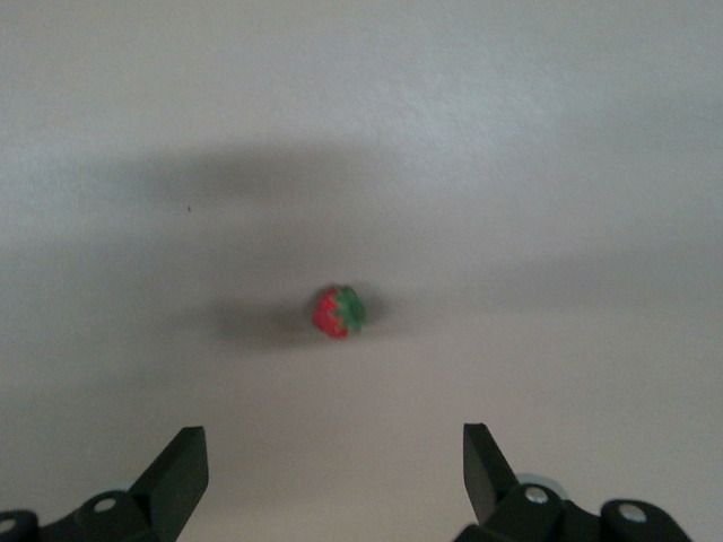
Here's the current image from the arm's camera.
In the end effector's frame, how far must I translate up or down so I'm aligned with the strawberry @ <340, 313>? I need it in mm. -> Up by 22 millimeters.
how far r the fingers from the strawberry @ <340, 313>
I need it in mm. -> 112 millimeters.
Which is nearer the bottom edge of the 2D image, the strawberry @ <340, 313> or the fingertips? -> The fingertips.
